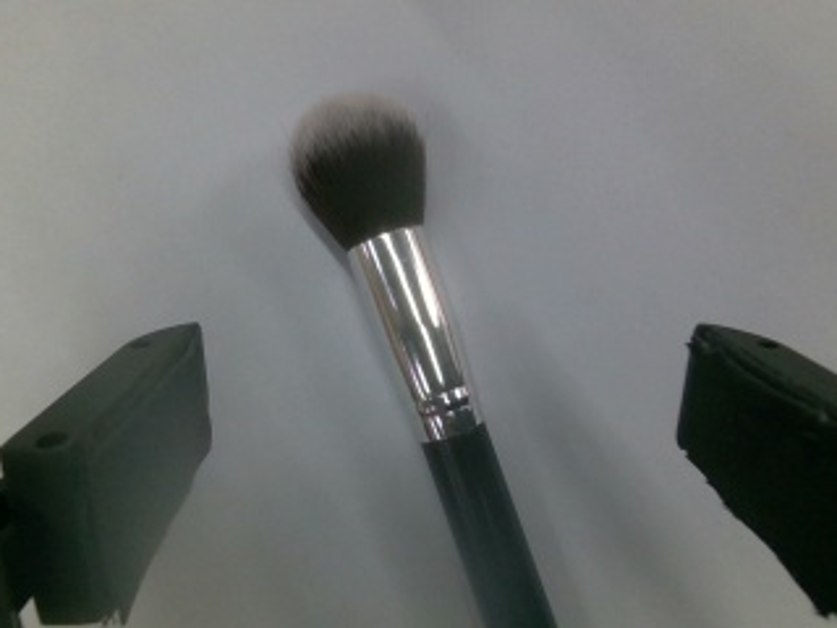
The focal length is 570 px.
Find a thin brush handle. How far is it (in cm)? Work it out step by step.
Position in the image: (485, 524)
Opposite edges: (459, 545), (518, 524)
Span in pixels = √((518 - 459)² + (545 - 524)²) = 63 px
Real span ≈ 1.5 cm
Distance = focal length × real span / span in pixels = 570 × 1.5 / 63 = 13.6 cm
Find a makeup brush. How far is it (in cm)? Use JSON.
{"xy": [359, 150], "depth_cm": 13.3}
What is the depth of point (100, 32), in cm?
16.2
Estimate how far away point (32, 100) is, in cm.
16.1
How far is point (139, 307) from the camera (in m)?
0.156
